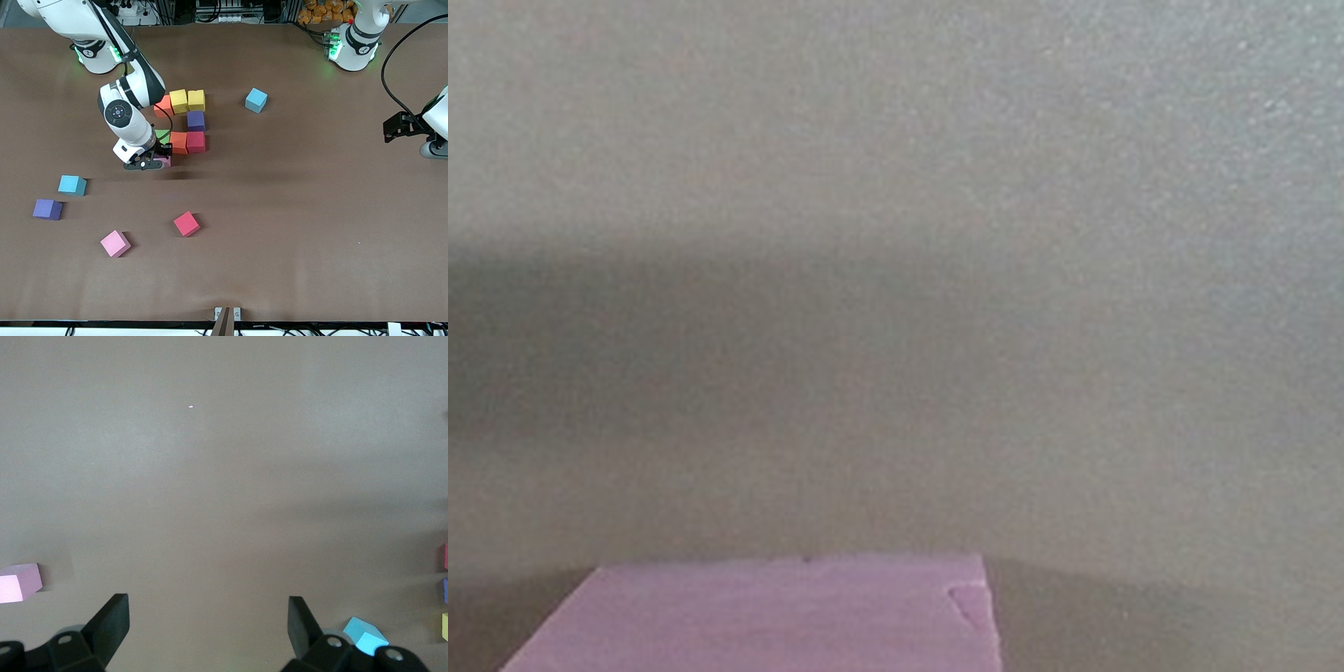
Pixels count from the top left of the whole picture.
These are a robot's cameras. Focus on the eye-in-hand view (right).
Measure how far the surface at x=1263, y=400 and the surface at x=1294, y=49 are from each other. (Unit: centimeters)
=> 5.1 cm
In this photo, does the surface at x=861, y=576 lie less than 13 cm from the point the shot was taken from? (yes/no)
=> no
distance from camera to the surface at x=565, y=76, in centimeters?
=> 17.7 cm
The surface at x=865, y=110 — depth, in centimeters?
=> 17.8 cm
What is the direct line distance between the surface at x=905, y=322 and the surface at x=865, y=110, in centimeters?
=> 3.1 cm
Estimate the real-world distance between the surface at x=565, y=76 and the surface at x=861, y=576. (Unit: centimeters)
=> 8.5 cm
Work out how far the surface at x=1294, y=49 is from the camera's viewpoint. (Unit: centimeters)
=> 17.8 cm
